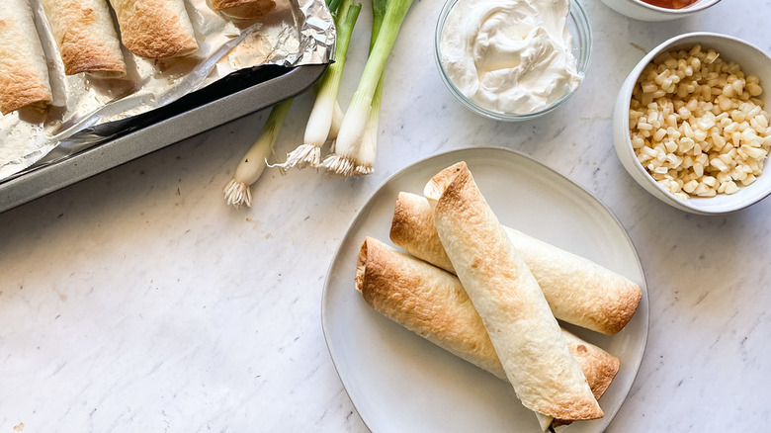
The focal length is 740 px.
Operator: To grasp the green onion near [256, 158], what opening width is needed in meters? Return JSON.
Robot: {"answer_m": 0.015}
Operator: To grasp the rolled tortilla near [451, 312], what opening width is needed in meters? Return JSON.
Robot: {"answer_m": 0.037}
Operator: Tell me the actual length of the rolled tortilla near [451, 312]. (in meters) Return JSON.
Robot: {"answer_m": 0.167}
